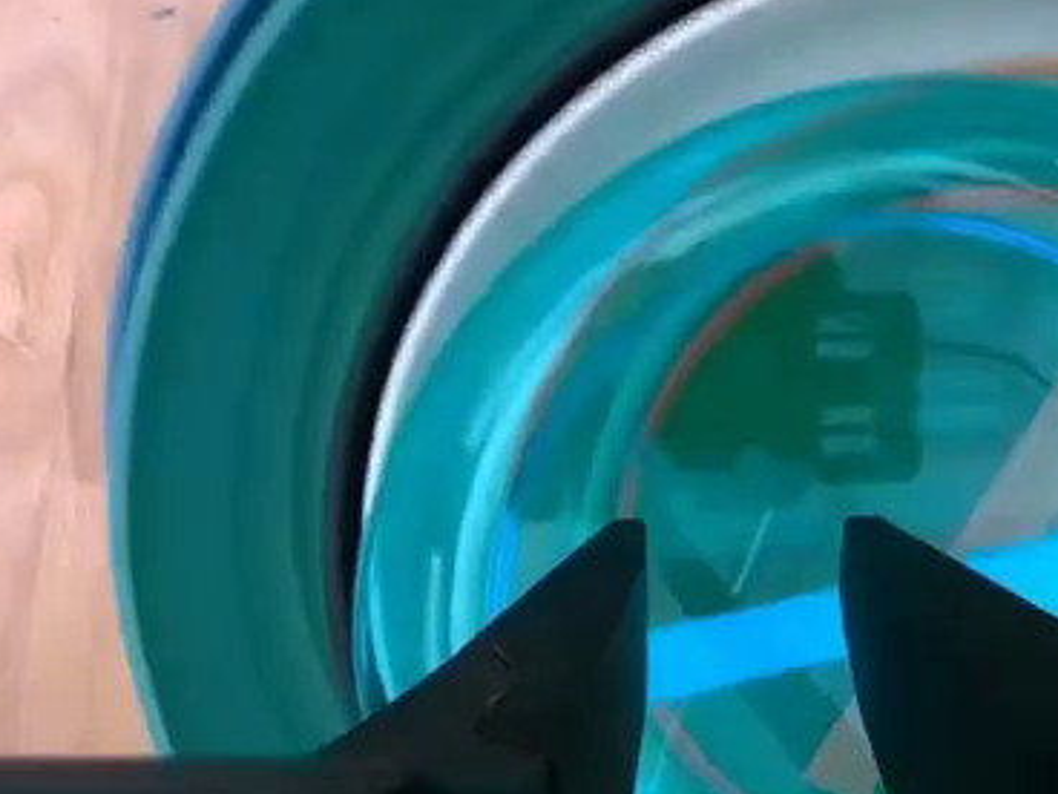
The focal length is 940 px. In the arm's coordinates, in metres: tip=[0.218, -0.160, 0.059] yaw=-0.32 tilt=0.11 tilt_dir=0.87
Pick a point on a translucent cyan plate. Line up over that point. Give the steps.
Translucent cyan plate: pixel (941, 306)
Spot straight below the gripper: (704, 458)
Error right in the image ≈ 0.037 m
Error up in the image ≈ 0.024 m
Image right, in the arm's axes = (cos(yaw), sin(yaw)) = (cos(-0.32), sin(-0.32)) = (0.949, -0.315)
Image up, in the arm's axes = (-sin(yaw), cos(yaw)) = (0.315, 0.949)
Move = error right * image right + error up * image up = 0.037 * (0.949, -0.315) + 0.024 * (0.315, 0.949) = (0.043, 0.011) m
Goal = tip + move = (0.218, -0.160) + (0.043, 0.011) = (0.261, -0.149) m
Distance to move = sqrt(0.043^2 + 0.011^2) = 0.044 m
Lined up already (within 0.02 m)? 0.044 >= 0.02, so no
